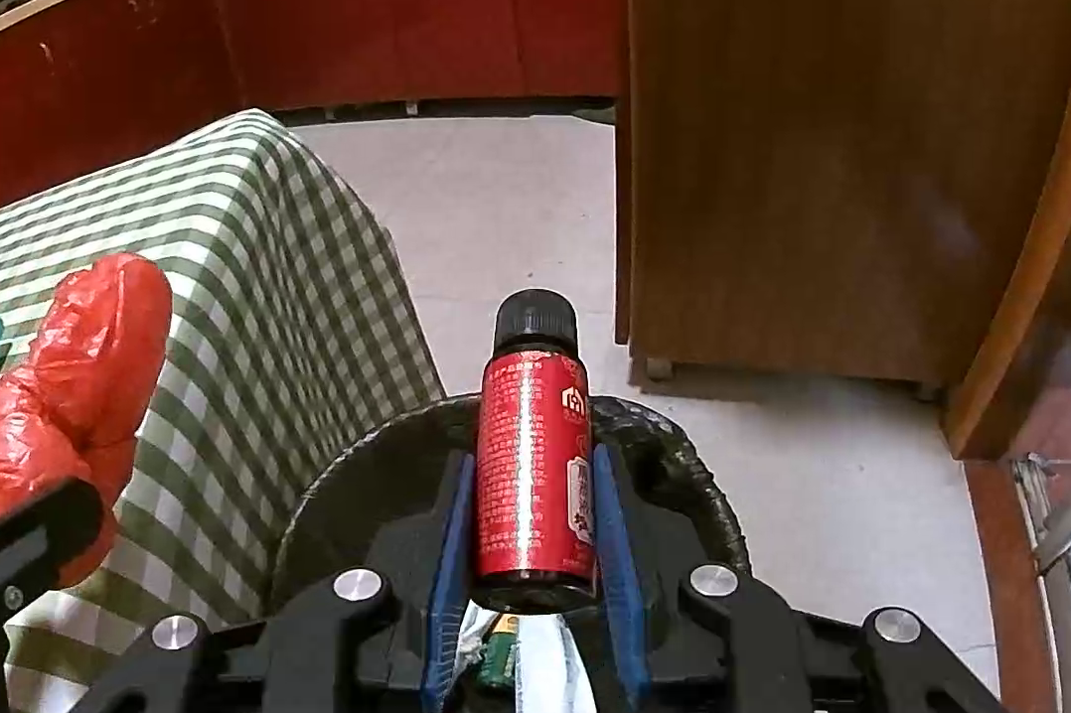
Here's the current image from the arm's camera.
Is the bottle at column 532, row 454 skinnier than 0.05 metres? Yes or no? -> Yes
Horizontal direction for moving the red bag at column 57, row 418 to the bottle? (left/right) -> right
